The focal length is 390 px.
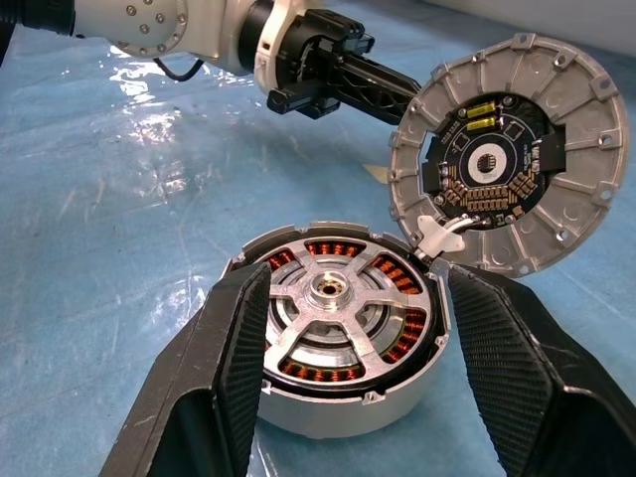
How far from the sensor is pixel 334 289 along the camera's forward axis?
0.525 ft

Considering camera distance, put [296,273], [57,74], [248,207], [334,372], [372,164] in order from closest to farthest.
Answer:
[334,372] < [296,273] < [248,207] < [372,164] < [57,74]

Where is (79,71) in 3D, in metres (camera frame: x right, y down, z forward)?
(-0.265, -0.192, 0.440)

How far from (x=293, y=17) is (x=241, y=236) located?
0.445ft

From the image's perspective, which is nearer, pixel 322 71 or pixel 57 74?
pixel 322 71

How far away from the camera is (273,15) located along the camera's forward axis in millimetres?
232

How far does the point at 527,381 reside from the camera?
68mm

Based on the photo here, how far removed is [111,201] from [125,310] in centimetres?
10.1

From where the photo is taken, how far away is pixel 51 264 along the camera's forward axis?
0.731 feet

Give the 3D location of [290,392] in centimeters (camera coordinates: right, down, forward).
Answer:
(-0.7, 5.0, 13.0)

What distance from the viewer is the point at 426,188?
180 millimetres

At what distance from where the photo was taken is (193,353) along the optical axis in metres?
0.066

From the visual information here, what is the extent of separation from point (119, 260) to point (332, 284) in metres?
0.137

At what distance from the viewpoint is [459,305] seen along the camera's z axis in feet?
0.328

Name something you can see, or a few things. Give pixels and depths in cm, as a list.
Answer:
- spoked rotor [332,298]: 15.1 cm

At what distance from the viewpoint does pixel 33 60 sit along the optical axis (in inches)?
18.30

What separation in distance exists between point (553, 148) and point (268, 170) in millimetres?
203

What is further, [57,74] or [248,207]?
[57,74]
